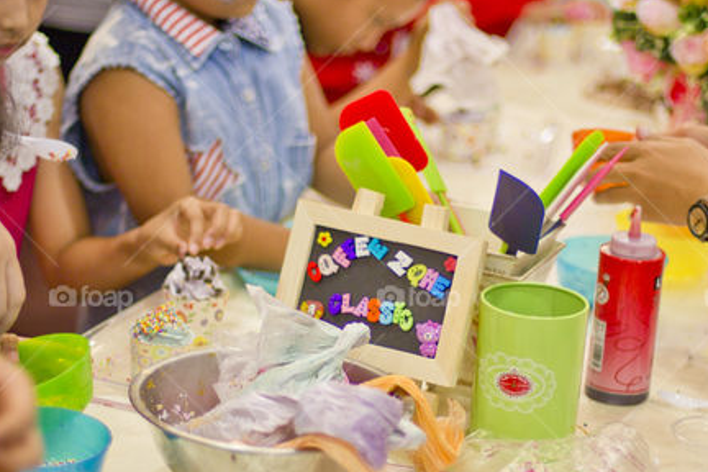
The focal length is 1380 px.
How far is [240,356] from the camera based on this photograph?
61.2 inches

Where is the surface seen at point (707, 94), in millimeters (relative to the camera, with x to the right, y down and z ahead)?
(622, -249, 2431)

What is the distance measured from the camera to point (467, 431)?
1.59 metres

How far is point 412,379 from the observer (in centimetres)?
156

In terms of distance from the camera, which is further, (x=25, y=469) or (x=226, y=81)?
(x=226, y=81)

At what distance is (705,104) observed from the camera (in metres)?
2.44

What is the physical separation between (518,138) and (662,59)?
18.6 inches

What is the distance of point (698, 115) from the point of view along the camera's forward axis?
246 cm

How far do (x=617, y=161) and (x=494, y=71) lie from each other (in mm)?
1309

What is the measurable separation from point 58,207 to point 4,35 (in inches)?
12.8

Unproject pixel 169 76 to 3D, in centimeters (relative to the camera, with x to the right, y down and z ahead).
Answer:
(-31, -26, 232)

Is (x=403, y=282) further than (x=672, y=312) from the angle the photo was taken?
No

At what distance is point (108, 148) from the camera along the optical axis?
7.55 ft

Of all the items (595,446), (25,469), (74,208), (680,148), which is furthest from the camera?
(74,208)

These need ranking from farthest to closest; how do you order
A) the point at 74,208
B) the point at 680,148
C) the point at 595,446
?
the point at 74,208 → the point at 680,148 → the point at 595,446

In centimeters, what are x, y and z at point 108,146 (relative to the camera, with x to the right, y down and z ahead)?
(-40, -15, 230)

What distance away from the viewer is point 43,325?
222 cm

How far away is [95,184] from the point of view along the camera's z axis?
2.37 m

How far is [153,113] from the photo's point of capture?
90.2 inches

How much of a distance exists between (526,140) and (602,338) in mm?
1201

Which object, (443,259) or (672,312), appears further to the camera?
(672,312)

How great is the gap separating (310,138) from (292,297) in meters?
1.08

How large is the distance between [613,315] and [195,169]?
3.13 feet
